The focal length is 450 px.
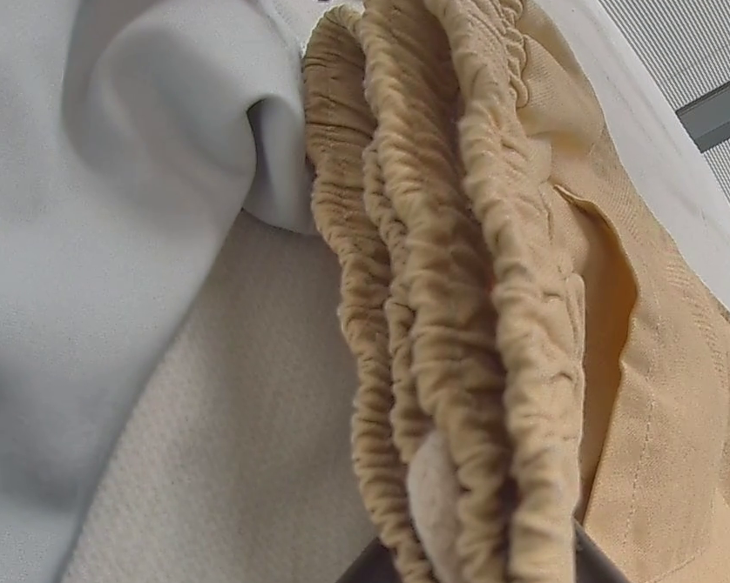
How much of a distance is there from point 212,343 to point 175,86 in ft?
0.15

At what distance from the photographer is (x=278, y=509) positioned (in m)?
0.08

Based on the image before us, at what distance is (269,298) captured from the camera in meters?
0.10

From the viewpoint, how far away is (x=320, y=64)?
0.09 metres

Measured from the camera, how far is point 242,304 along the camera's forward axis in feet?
0.31

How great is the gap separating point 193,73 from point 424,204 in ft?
0.15

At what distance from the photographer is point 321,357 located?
10.3 cm

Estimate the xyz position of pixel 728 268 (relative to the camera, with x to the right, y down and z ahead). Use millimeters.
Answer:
(546, -32, 542)

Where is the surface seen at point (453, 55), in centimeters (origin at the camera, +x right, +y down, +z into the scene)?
(1.3, -4.0, 6.9)

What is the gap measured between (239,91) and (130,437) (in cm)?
6.1

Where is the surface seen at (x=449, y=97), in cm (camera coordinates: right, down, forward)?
(1.4, -3.4, 7.4)

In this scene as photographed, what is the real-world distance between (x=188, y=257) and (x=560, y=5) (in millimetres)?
462

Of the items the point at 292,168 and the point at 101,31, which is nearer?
the point at 101,31

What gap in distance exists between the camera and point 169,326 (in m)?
0.08

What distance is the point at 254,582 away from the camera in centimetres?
7.4

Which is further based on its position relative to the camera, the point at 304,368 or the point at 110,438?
the point at 304,368

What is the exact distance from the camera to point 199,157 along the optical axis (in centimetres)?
7.9

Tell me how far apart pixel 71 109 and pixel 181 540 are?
71 millimetres

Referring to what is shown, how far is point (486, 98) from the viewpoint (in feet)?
0.22

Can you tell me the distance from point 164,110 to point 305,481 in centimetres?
7.4
